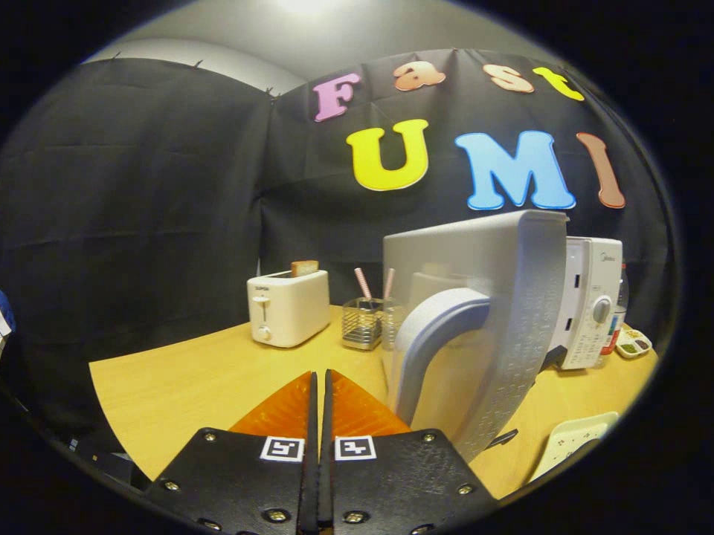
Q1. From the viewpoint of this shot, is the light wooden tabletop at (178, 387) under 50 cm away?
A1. yes

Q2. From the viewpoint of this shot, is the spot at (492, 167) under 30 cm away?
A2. no

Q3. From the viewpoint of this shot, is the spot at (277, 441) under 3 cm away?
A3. no

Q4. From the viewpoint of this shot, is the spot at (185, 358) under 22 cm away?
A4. no

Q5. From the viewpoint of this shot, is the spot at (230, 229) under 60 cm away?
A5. no

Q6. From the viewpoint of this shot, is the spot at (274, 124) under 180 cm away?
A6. yes

